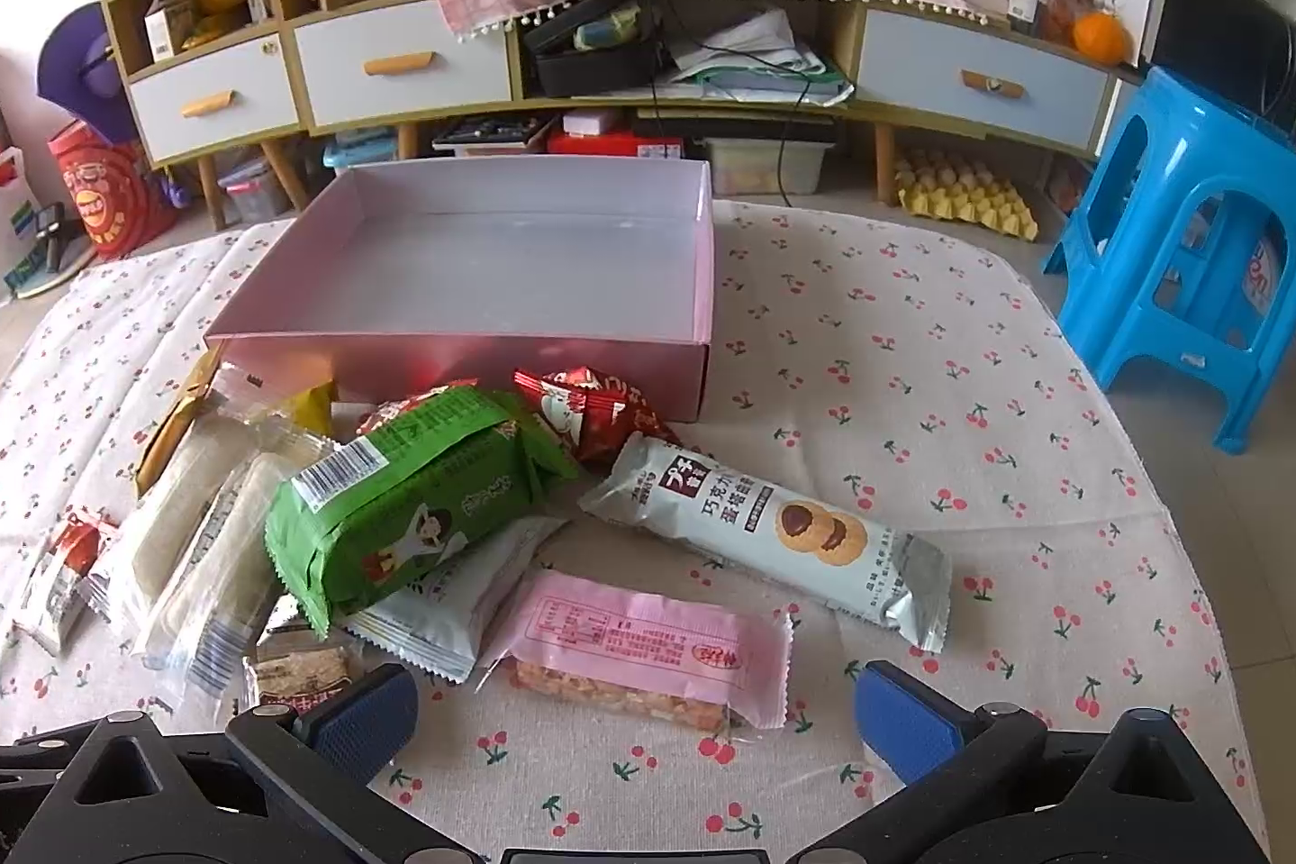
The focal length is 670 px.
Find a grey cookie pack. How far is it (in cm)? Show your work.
Location: (772, 530)
Edges: (612, 469), (949, 605)
Apparent span = sqrt((949 - 612)**2 + (605 - 469)**2) = 363 px
Actual span ~ 13.8 cm
Distance = focal length * actual span / apparent span = 670 * 13.8 / 363 = 25.5 cm
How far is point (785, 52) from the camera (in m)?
0.878
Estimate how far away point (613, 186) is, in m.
0.404
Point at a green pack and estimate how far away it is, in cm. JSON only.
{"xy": [403, 507], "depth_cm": 20.9}
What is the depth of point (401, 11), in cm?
78.9
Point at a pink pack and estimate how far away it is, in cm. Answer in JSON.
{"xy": [646, 647], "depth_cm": 20.9}
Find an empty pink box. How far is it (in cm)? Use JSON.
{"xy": [511, 246], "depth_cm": 39.8}
